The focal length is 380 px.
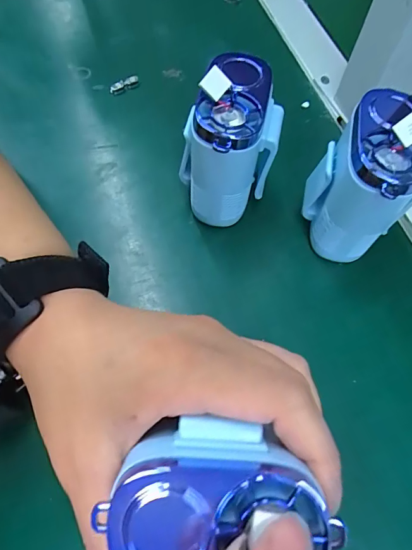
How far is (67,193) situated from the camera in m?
0.27

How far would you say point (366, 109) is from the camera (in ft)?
0.66

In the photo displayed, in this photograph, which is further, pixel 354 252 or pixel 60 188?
pixel 60 188

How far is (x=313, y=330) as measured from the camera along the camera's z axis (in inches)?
9.43

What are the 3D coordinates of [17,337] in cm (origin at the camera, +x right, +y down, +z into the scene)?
(-7.9, 2.6, 15.9)

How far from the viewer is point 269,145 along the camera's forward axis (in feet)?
0.68

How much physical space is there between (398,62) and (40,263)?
0.829ft

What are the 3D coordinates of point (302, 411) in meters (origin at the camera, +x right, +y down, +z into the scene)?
(0.032, 0.045, 0.124)

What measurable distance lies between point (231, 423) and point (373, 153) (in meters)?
0.14

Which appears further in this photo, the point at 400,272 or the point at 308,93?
the point at 308,93

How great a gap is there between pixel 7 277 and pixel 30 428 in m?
0.08

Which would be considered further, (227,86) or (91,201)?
(91,201)

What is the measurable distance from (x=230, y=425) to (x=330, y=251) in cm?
14.5

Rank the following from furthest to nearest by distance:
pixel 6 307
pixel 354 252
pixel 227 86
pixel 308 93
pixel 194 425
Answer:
pixel 308 93, pixel 354 252, pixel 227 86, pixel 6 307, pixel 194 425

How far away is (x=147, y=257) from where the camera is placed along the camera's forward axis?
24.8 cm

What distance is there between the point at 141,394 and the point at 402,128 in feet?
0.56

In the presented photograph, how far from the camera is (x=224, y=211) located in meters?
0.24

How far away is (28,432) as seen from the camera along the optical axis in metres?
0.19

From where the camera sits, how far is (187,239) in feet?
0.84

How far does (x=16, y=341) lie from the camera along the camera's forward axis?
0.16 meters

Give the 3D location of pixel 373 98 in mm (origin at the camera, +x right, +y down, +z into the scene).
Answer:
(89, -93, 201)

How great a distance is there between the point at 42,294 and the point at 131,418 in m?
0.07

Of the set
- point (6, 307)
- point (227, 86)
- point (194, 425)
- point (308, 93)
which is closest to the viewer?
point (194, 425)
